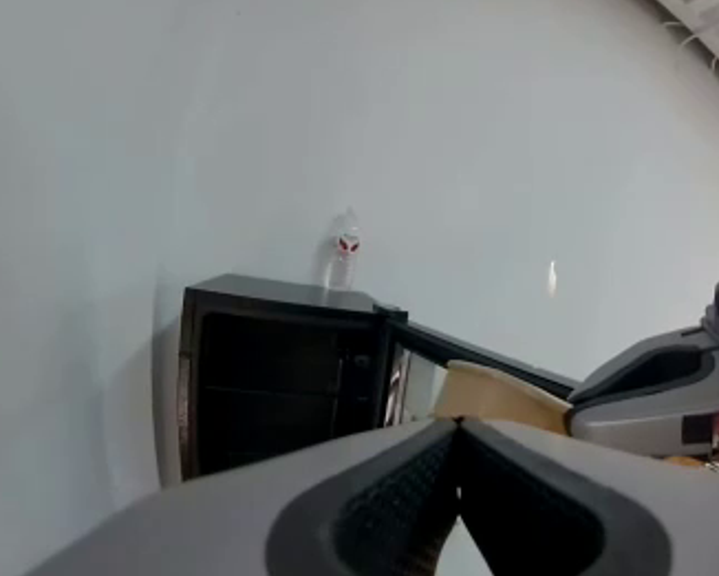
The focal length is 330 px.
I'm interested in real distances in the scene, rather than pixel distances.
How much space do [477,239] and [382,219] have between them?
31.3 centimetres

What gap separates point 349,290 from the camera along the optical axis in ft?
3.104

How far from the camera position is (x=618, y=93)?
100.7 centimetres

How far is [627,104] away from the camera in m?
1.018

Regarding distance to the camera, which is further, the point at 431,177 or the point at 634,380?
the point at 431,177

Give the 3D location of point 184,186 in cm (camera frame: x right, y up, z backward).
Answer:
(-48.0, 26.0, -86.8)

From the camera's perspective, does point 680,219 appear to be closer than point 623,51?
No

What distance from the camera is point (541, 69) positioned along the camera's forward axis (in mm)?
955

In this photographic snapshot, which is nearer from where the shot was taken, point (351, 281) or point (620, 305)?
point (351, 281)

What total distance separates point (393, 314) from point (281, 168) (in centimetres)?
55.5

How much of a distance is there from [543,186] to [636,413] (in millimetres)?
1097

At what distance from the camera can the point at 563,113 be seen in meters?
0.986

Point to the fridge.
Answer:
(267, 382)

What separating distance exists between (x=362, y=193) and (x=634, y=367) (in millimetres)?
857

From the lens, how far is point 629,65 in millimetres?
997

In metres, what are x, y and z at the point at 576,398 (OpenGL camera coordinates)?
(0.127, -0.071, -0.169)

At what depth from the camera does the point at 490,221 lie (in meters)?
0.995

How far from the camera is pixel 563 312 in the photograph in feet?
3.520
